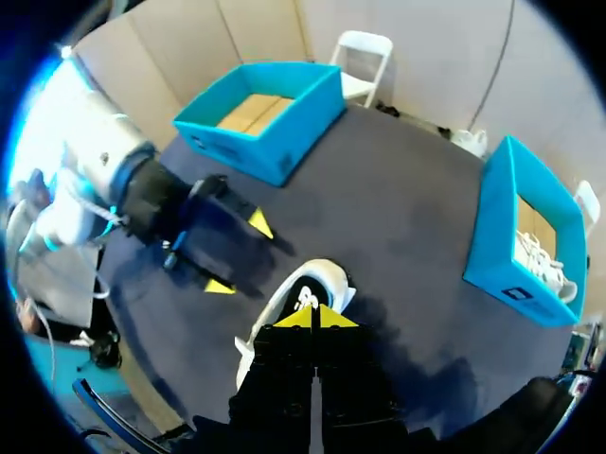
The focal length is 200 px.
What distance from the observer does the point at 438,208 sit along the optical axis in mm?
345

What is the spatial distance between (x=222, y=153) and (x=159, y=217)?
1.038 ft

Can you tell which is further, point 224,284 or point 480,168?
point 480,168

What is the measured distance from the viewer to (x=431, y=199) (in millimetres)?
354

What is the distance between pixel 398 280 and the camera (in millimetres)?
313

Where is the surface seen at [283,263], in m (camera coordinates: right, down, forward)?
(-0.059, 0.055, 0.349)

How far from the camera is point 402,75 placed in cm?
101.4

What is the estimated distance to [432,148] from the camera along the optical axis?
0.40 metres

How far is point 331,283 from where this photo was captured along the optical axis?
219 millimetres

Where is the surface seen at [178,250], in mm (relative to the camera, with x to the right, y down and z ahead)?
(-171, 22, 203)

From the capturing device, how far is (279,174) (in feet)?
1.24

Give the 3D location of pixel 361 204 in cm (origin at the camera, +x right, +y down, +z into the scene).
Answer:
(8.4, -5.3, 36.8)

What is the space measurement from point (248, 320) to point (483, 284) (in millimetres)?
431

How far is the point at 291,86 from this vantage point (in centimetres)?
46.6

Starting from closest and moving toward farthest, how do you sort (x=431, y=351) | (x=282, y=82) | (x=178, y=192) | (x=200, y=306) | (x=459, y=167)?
(x=178, y=192) < (x=431, y=351) < (x=200, y=306) < (x=459, y=167) < (x=282, y=82)

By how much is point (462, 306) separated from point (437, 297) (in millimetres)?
61

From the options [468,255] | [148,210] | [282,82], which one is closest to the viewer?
[148,210]

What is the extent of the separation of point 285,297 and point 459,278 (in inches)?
12.19

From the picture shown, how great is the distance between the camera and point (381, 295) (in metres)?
0.31

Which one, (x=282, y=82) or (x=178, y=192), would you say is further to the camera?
(x=282, y=82)

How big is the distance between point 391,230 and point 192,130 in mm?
487

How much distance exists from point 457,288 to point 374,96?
165.7cm
